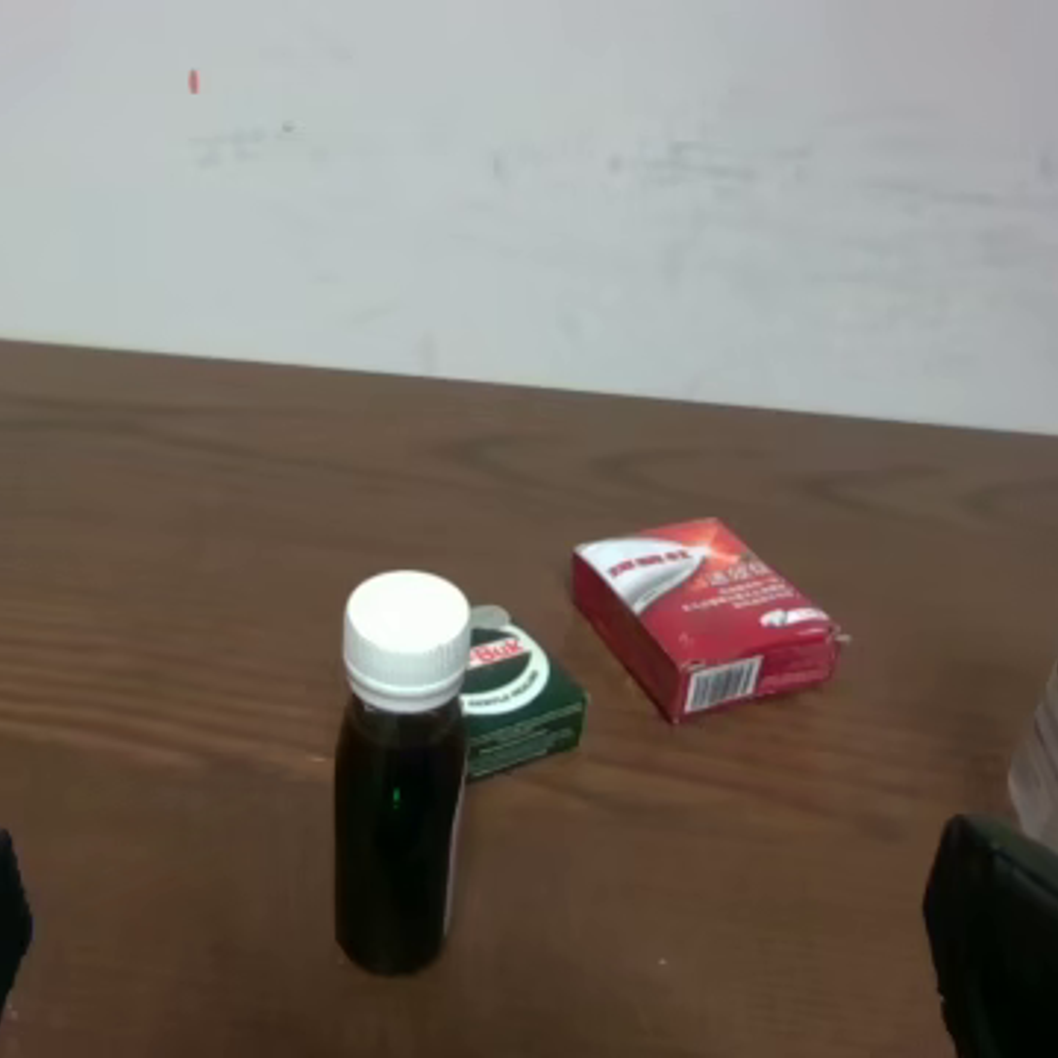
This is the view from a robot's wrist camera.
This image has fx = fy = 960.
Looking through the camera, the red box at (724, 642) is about 13.7 inches away.
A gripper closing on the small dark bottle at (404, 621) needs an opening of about 1.2 inches.
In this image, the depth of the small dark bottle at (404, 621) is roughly 8.4 inches.
